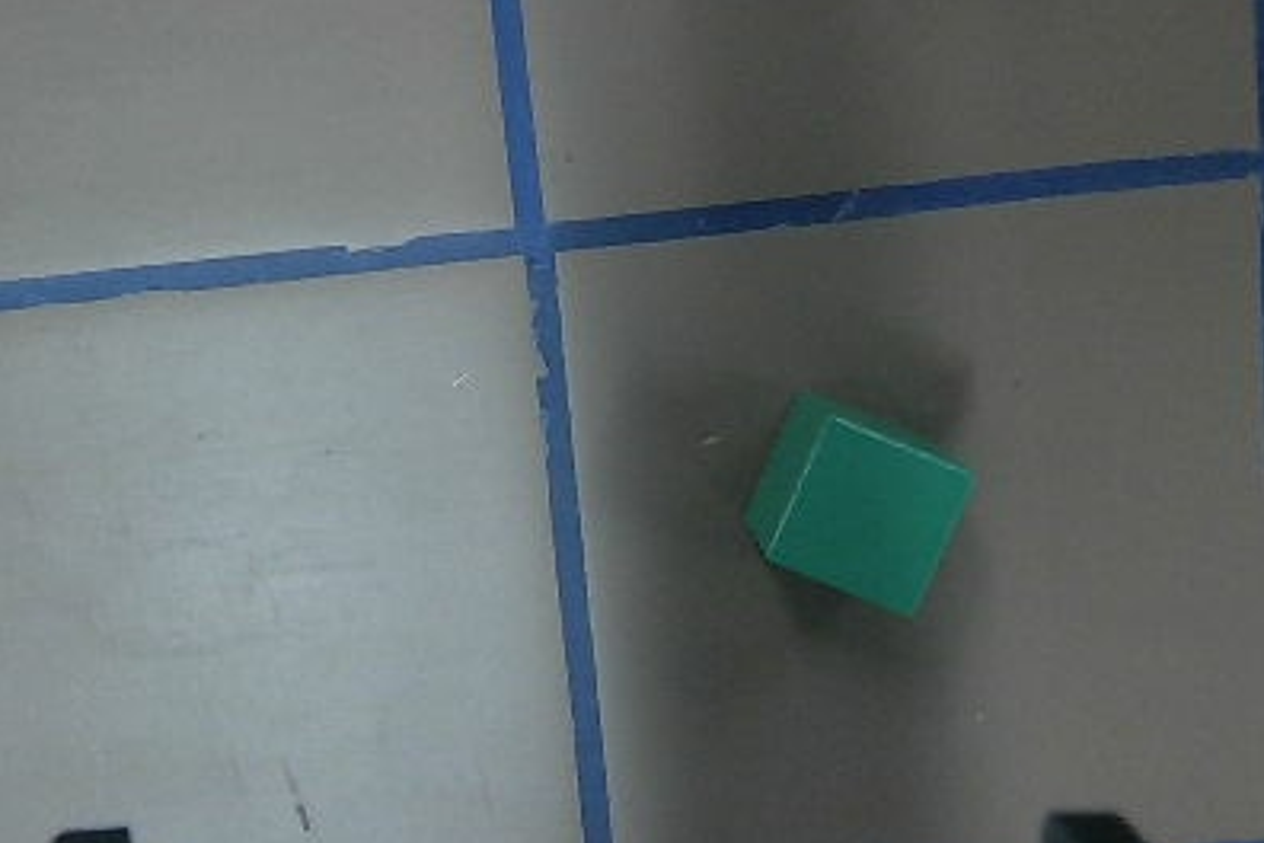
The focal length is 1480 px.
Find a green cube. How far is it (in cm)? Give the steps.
Pixel: (853, 506)
Opposite edges: (766, 467), (945, 543)
Span in the image = √((945 - 766)² + (543 - 467)²) = 194 px
Actual span ≈ 6.0 cm
Distance from the camera = focal length · actual span / span in the image = 1480 · 6.0 / 194 = 45.8 cm
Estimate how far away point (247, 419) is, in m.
0.506
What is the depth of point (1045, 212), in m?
0.487
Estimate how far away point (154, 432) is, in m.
0.508
